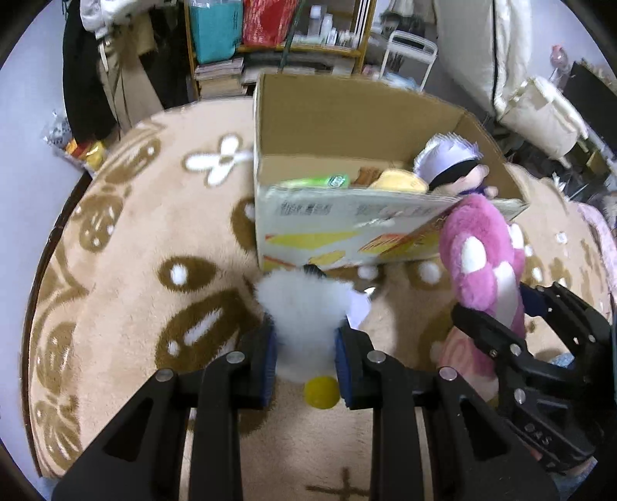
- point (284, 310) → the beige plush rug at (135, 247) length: 0.193m
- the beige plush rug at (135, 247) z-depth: 0.198m
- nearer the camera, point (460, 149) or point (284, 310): point (284, 310)
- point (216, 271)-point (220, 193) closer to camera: point (216, 271)
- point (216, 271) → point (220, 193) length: 0.088m
